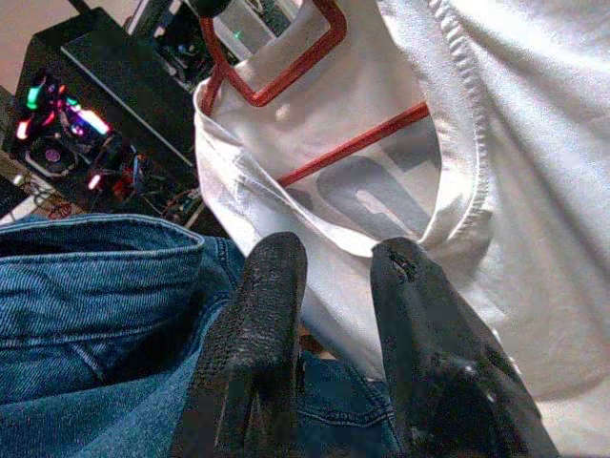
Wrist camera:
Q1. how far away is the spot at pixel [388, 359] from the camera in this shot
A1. 79 mm.

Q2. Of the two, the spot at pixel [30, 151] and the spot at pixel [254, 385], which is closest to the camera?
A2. The spot at pixel [254, 385].

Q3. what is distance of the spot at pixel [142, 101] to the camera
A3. 815 mm.

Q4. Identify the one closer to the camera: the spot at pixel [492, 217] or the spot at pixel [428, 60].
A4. The spot at pixel [428, 60].

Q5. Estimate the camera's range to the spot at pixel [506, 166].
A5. 197 mm.

